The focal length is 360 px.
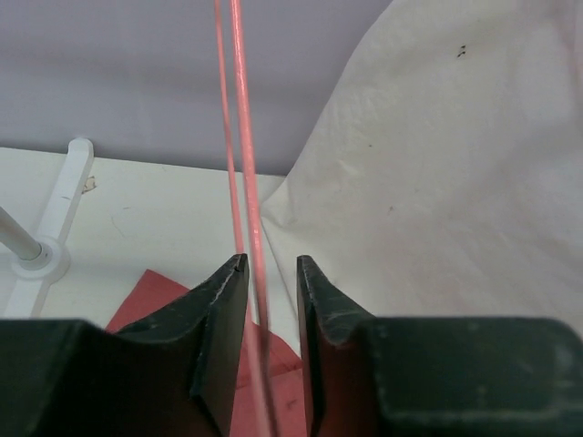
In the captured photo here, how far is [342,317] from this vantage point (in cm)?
8.2

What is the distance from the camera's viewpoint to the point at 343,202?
17.20 inches

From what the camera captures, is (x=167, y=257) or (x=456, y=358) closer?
(x=456, y=358)

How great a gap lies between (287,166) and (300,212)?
123mm

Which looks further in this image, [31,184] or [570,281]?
[31,184]

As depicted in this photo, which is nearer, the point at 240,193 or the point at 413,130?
the point at 413,130

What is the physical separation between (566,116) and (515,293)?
127 millimetres

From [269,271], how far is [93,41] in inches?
13.73

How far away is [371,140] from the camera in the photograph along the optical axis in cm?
37.0

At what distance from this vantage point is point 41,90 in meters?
0.445

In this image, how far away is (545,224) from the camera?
22.2 centimetres

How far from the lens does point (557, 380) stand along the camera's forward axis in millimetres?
31

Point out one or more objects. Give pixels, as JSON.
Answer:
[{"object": "hanger", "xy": [239, 136]}]

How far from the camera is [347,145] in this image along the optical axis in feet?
1.300

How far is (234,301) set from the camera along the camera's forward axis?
0.113m

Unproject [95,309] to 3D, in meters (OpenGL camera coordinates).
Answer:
(-0.237, -0.109, -0.444)

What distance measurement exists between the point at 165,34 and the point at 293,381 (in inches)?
16.83

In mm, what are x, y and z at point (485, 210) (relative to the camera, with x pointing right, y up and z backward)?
(153, 9, -271)
